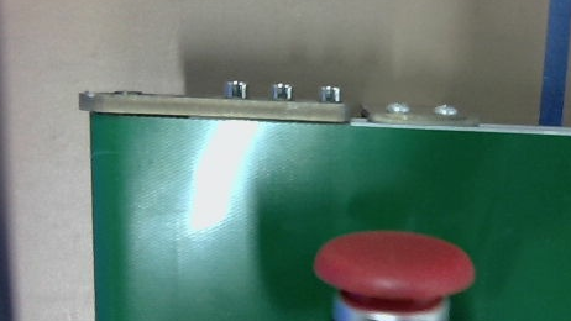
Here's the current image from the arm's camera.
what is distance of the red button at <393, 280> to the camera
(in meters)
It's 0.138 meters away.

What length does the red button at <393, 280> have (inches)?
Looks like 1.6 inches.

